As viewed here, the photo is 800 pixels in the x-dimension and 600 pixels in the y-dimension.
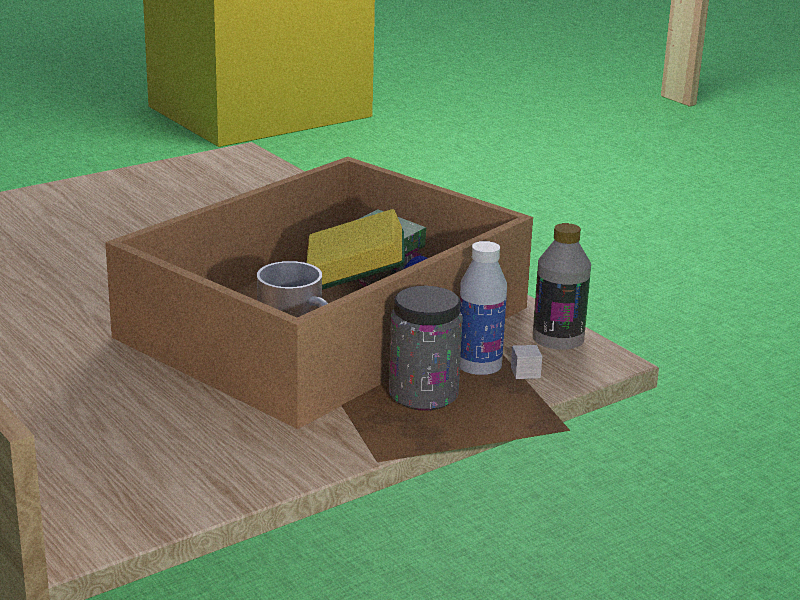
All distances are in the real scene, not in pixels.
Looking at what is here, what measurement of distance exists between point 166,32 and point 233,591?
238.0 cm

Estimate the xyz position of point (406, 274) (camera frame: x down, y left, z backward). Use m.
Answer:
(-0.027, -0.007, -1.528)

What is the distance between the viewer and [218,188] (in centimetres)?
207.5

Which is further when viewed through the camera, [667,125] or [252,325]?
[667,125]

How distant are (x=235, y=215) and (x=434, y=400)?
0.39 meters

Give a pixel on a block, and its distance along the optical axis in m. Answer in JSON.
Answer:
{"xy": [526, 362], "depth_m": 1.562}

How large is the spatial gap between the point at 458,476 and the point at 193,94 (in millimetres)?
1984

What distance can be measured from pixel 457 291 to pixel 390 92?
3.11m

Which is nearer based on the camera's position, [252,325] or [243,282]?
[252,325]

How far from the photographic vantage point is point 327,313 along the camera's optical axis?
1.44 m

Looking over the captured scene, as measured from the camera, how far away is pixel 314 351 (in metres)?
1.44

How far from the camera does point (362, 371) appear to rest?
4.981 feet

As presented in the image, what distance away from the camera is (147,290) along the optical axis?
1560 mm

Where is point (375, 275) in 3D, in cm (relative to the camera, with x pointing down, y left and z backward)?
(-3.0, 3.0, -172.1)

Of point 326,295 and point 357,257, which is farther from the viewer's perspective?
point 326,295

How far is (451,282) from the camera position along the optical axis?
5.238 ft

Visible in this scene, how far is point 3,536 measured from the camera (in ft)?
3.95

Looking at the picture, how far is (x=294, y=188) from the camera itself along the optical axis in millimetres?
1782
